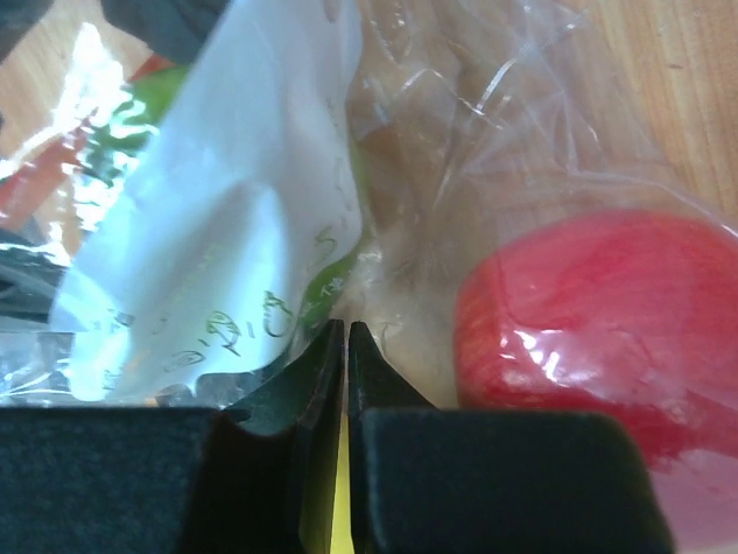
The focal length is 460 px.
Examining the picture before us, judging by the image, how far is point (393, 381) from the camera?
94mm

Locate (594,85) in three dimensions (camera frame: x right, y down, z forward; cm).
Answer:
(6.4, -5.4, 12.8)

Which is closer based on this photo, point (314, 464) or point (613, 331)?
point (314, 464)

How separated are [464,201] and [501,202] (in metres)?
0.012

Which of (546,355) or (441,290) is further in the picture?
(441,290)

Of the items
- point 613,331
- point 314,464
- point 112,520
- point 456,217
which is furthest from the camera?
point 456,217

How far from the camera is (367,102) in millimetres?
154

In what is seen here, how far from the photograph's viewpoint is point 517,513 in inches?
1.15

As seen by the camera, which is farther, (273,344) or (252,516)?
(273,344)

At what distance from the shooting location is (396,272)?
171 mm

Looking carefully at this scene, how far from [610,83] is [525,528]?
13.3 centimetres

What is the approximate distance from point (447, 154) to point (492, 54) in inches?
1.28

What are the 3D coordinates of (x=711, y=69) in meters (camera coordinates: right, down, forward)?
(0.089, -0.054, 0.117)

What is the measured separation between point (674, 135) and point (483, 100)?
0.054 m

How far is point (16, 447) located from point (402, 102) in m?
0.142

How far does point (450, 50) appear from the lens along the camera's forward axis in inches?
5.46

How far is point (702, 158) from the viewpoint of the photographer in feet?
0.409

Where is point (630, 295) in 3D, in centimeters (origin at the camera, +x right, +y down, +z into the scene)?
(5.7, 0.4, 9.9)

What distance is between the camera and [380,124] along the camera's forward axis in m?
0.156

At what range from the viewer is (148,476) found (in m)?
0.030

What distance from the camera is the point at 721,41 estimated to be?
11.4 centimetres

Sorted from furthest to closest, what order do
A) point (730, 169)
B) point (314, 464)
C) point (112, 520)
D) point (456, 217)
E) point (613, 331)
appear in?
point (456, 217)
point (730, 169)
point (613, 331)
point (314, 464)
point (112, 520)

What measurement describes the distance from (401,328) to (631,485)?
14.8 cm
